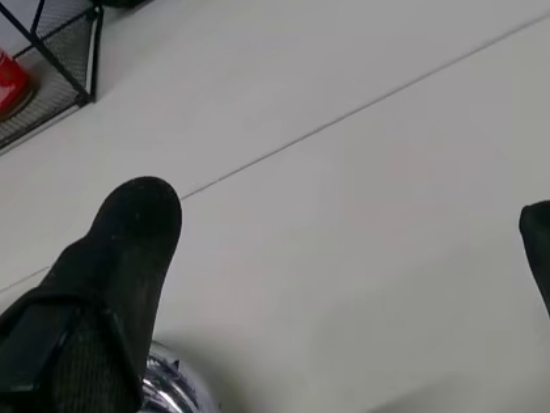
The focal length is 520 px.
Give an estimate of the distance between the surface at 169,213 and the surface at 351,93. Measure in centimeters. No need to be exact. Don't use digits. Twenty centimetres.
Next, the distance between the surface at 211,21 and the surface at 115,0. Measure in centimeters. No need to be exact. Don't use digits. Thirteen centimetres.
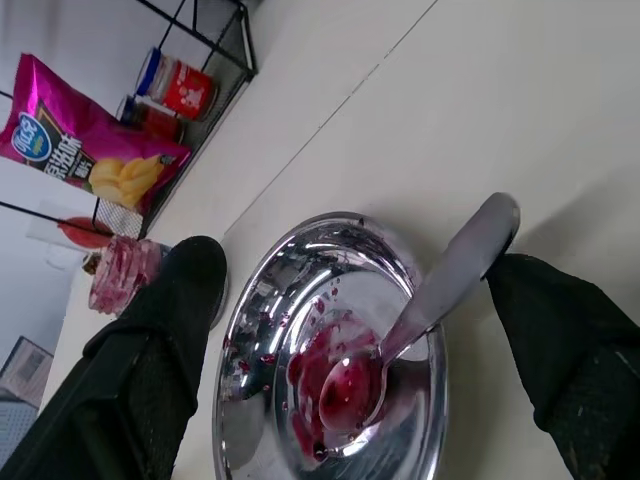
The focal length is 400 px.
Give an estimate of the distance between the surface at 389,88 and the surface at 502,135. Measure in centimeters. No need to be exact. Don't use digits. Eight centimetres.
Next, the distance between the surface at 136,140 and the surface at 127,224. Measure in centimeters. No need to be exact. Don't use digits. Twenty-two centimetres.
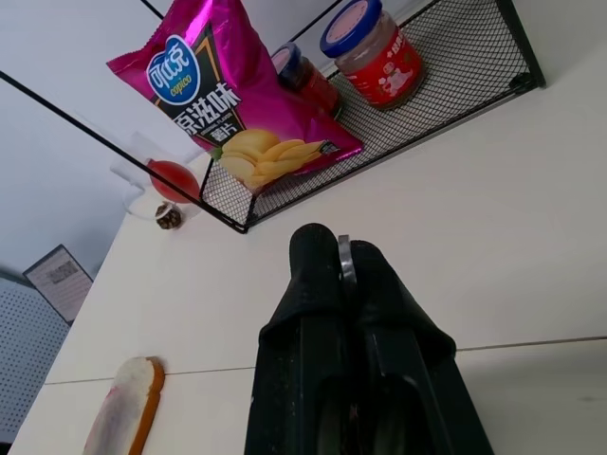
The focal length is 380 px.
Give an estimate of the distance between the surface at 371,79 and the surface at 106,419. Measure in centimeters. No need to be exact. Don't use digits. Forty-one centimetres.
Next, the distance between the surface at 484,118 and the surface at 249,154. Measure in centimeters. No need to be exact. Don't use digits. Eighteen centimetres.
